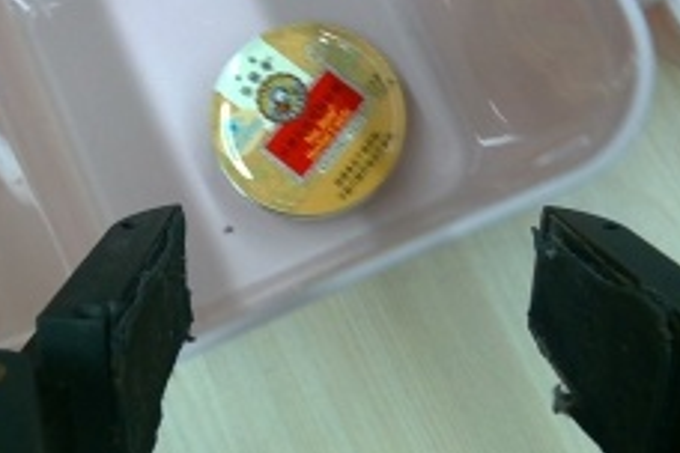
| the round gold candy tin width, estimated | 68 millimeters |
